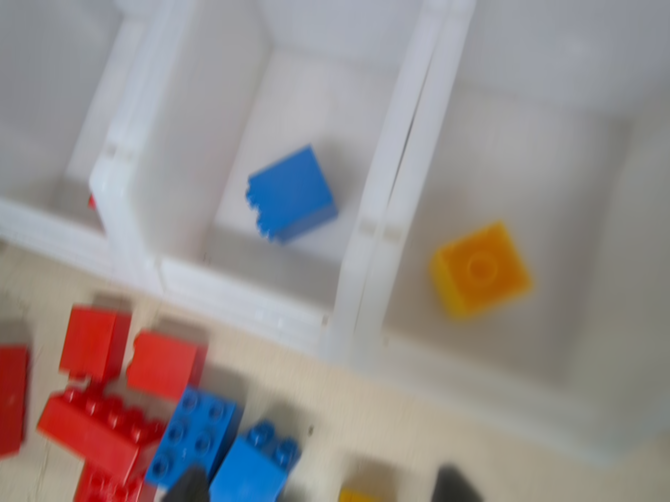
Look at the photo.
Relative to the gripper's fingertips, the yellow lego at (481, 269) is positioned 7.7 cm right, 1.4 cm up and 9.5 cm forward.
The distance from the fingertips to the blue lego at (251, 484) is 10.8 cm.
